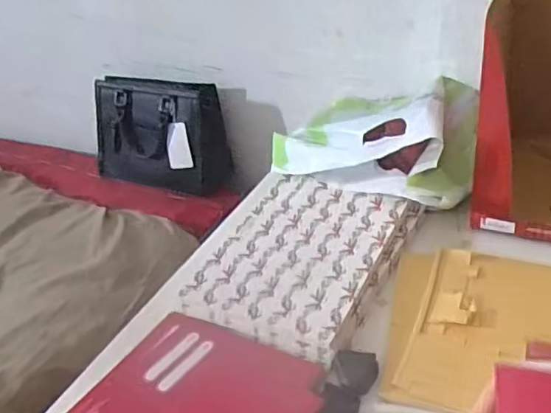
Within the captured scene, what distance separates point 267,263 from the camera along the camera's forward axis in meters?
0.612

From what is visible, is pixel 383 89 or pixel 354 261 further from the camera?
pixel 383 89

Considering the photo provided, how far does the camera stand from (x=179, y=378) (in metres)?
0.524

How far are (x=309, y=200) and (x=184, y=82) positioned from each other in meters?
0.455

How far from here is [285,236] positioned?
0.646 meters

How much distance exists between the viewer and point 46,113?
1.366 metres

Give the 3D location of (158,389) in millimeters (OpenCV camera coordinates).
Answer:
(-106, 166, 513)

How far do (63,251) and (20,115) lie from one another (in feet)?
1.919

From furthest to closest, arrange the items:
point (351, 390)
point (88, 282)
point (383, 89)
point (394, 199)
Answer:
point (383, 89) > point (88, 282) > point (394, 199) > point (351, 390)

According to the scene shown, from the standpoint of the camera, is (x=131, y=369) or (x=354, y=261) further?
(x=354, y=261)

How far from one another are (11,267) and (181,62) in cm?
46.9

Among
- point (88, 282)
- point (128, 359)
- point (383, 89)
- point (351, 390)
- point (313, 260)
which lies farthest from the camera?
point (383, 89)

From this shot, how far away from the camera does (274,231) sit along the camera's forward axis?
65.4 cm

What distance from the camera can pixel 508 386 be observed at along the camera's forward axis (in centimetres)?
30.6

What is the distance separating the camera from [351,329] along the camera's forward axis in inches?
21.43

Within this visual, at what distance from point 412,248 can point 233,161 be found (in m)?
0.537

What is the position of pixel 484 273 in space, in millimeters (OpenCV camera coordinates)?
(218, 69, 587)

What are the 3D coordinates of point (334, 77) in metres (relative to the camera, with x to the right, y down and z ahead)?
(0.097, -0.213, 0.928)

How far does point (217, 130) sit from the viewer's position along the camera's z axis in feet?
3.480

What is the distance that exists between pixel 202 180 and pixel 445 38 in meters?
0.495

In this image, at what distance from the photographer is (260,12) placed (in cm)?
96.2

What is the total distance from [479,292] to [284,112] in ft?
1.809

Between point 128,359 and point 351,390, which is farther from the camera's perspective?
point 128,359
